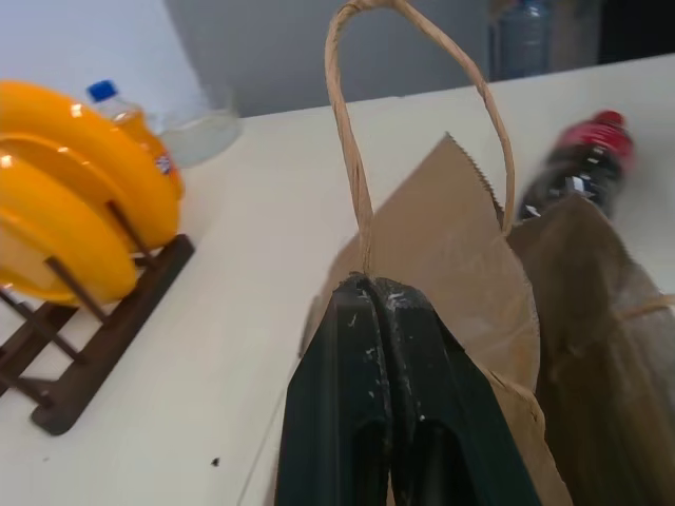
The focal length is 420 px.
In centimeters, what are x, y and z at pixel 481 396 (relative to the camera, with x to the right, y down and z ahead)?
(2.1, 2.1, 6.2)

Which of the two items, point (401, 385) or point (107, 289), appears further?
point (107, 289)

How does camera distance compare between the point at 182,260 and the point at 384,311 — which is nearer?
the point at 384,311

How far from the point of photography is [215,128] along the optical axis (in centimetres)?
61.8

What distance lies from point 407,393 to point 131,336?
0.346 meters

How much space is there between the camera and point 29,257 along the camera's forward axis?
12.08 inches

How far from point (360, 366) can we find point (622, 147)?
352 millimetres

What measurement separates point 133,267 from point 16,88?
0.501 ft

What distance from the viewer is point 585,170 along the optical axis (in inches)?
11.89

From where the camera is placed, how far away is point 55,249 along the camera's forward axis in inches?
11.44

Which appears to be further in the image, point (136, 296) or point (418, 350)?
point (136, 296)

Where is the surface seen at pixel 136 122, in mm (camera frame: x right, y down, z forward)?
(-226, -150, 467)

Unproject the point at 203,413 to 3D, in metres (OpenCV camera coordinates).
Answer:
(-0.090, 0.106, 0.279)

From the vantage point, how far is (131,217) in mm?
363

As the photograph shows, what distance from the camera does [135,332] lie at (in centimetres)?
35.5

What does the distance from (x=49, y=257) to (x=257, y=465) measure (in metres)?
0.207

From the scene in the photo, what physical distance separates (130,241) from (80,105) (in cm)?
12.6

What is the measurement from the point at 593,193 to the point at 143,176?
33.9 centimetres

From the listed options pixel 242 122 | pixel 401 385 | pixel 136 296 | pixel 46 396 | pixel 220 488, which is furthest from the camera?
pixel 242 122

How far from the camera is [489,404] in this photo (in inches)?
2.43

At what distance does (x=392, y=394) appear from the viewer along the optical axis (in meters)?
0.063

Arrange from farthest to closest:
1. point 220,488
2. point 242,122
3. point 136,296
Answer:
point 242,122 > point 136,296 > point 220,488

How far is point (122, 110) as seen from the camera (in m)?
0.458
